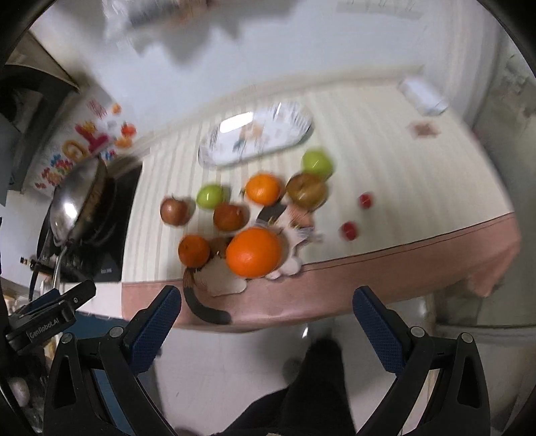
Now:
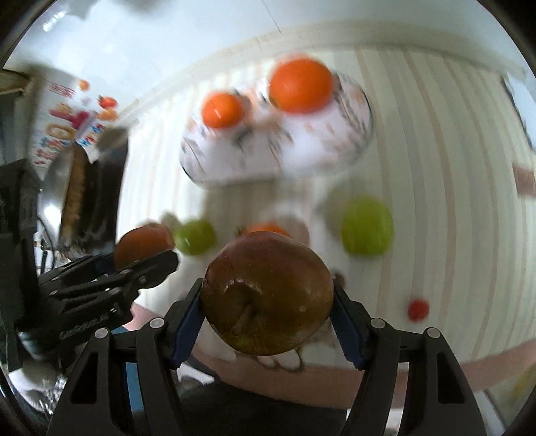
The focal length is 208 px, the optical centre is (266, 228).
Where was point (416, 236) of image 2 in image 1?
[349, 165]
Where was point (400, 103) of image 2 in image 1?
[327, 111]
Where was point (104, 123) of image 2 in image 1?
[117, 151]
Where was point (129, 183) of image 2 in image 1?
[143, 191]
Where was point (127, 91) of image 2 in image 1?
[146, 123]
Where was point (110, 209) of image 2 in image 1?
[121, 214]
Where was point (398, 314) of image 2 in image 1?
[356, 207]
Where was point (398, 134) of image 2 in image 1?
[328, 125]
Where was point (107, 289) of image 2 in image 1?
on the gripper
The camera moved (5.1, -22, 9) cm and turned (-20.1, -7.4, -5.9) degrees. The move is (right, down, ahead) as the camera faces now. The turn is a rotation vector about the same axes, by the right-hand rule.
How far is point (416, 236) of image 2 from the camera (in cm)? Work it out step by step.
Same point in image 1: (349, 165)
Lens distortion: too large to triangulate
Depth by eye ~ 18.4 cm
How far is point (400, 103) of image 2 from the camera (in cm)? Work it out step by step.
Same point in image 1: (327, 111)
Lens distortion: too large to triangulate
Depth by eye ~ 19.4 cm
